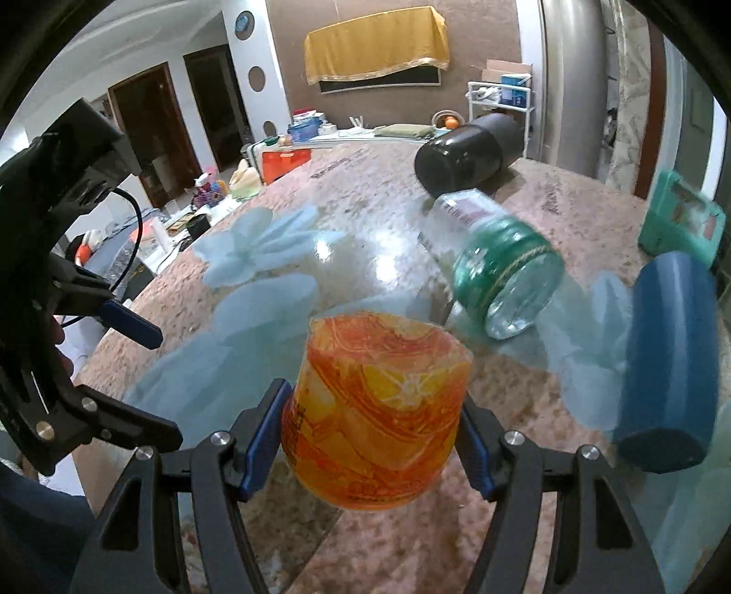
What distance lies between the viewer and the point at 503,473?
0.206 feet

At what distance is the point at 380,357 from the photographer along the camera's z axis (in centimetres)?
8.0

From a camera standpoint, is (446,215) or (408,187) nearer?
(446,215)

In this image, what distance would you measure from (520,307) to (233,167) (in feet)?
14.136

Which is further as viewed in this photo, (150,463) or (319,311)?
(319,311)

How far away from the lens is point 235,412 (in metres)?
0.147

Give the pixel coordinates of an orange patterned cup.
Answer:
(373, 411)

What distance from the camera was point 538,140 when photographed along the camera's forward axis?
1.090m

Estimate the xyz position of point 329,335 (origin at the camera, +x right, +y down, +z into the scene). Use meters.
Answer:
(-0.012, 0.008, 0.091)

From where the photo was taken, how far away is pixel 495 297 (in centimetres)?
11.8

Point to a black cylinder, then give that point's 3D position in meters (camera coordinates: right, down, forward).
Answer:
(471, 156), at (0.101, -0.150, 0.230)

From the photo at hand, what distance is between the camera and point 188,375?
6.65 inches

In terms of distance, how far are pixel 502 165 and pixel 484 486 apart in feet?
1.046

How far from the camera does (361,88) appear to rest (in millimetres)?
1643

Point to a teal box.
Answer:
[681,220]

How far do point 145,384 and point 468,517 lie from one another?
23.9 centimetres

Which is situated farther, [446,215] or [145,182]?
[145,182]

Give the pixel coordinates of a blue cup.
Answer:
[667, 366]

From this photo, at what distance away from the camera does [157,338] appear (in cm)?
16.4

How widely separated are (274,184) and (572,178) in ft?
1.500

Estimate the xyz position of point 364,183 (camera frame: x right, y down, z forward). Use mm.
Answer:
(-4, -159, 328)
